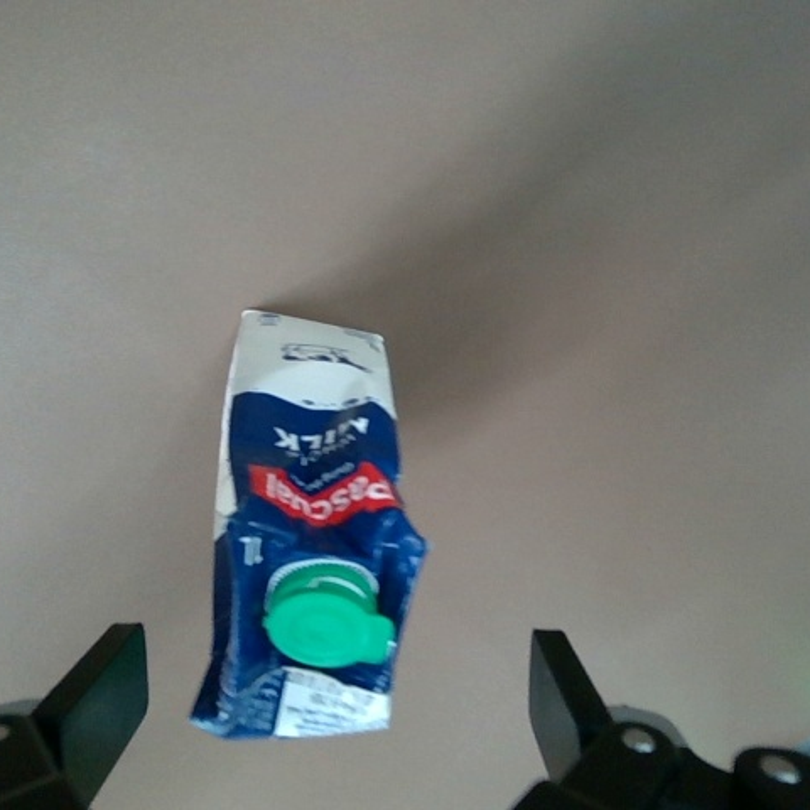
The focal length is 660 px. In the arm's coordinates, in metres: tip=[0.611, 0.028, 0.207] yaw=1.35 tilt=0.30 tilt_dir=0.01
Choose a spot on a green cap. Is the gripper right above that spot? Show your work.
Green cap: pixel (324, 623)
Where the gripper would land: (343, 609)
Gap right in the picture ≈ -0.006 m
Gap up in the picture ≈ -0.005 m
Picture right, in the arm's axes = (cos(yaw), sin(yaw)) = (cos(1.35), sin(1.35)) = (0.219, 0.976)
Picture up, in the arm's axes = (-sin(yaw), cos(yaw)) = (-0.976, 0.219)
Move = gap right × picture right + gap up × picture up = -0.006 × (0.219, 0.976) + (-0.005) × (-0.976, 0.219) = (0.004, -0.007) m
Target = tip + move = (0.611, 0.028) + (0.004, -0.007) = (0.615, 0.021) m
Distance to move = √(0.004² + (-0.007)²) = 0.008 m
Lined up (within 0.02 m)? 0.008 < 0.02, so yes
